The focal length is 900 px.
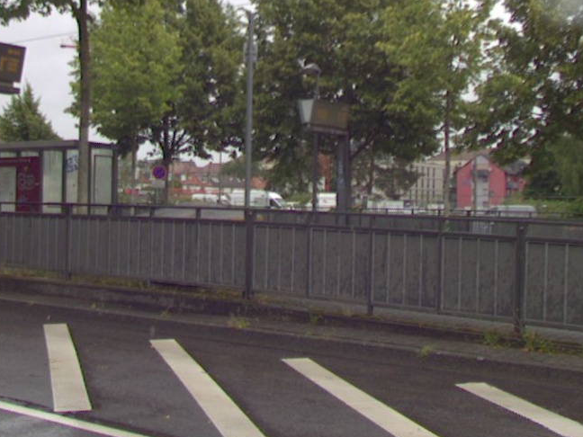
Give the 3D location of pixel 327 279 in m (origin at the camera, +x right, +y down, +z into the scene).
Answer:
(0.34, 0.57, 8.91)

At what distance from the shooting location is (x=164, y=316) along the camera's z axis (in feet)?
30.7

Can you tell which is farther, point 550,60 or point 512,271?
point 550,60

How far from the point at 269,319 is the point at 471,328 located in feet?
6.67

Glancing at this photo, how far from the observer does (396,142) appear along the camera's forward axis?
116 ft

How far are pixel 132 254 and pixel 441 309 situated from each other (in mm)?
3841

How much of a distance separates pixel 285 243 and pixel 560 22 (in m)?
22.4

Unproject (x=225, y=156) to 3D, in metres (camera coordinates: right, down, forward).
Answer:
(-3.22, -2.93, 43.09)

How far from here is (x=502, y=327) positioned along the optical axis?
8.18 metres

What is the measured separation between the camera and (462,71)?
20201 mm

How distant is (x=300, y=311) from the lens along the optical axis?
8.90 meters

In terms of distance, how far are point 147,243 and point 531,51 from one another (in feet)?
77.9

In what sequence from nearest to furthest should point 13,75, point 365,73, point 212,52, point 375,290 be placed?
1. point 375,290
2. point 13,75
3. point 365,73
4. point 212,52

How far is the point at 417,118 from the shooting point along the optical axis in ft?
107

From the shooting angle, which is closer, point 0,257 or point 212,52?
point 0,257

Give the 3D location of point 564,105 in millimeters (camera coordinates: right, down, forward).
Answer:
(9109, -3741, 31418)

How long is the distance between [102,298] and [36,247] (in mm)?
1501

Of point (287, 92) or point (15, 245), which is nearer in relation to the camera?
point (15, 245)

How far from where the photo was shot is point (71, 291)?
10.7 m

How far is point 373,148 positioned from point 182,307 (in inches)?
1194

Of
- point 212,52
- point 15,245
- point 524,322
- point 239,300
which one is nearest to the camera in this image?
point 524,322

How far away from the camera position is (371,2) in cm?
3310

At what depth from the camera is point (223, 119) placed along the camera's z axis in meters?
38.6
